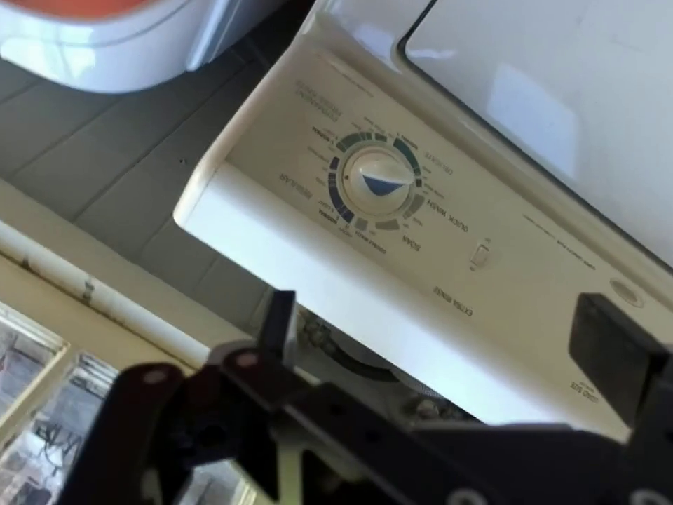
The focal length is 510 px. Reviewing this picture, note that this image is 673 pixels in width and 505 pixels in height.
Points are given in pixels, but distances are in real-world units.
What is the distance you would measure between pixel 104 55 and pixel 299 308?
1.149ft

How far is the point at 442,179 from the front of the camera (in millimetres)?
474

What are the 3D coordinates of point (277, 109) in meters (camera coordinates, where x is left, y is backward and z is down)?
(0.049, -0.426, -0.119)

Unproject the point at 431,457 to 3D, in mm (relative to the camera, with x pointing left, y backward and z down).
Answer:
(-14, -76, 30)

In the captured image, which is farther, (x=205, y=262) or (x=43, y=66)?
(x=205, y=262)

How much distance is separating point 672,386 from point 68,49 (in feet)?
1.460

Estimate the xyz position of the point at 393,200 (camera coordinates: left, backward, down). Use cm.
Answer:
(-5.0, -45.3, -4.5)

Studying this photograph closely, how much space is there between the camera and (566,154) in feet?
1.622

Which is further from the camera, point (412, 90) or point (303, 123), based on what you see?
point (412, 90)

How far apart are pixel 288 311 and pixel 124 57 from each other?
0.376 meters

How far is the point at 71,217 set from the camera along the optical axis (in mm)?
602

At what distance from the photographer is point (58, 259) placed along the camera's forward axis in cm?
51.6

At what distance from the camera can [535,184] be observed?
516 mm

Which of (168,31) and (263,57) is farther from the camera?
(263,57)

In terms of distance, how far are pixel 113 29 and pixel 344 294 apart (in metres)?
0.278

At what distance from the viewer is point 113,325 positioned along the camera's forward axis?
54.7 cm

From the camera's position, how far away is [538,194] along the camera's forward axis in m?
0.518

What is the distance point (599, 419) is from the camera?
1.617 feet

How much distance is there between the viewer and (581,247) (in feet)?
1.704

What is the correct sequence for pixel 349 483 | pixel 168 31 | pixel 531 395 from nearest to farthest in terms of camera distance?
1. pixel 349 483
2. pixel 168 31
3. pixel 531 395

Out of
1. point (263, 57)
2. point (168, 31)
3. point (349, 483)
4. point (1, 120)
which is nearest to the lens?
point (349, 483)

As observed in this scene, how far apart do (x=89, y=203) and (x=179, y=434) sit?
592 mm

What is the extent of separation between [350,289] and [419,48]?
0.228 metres
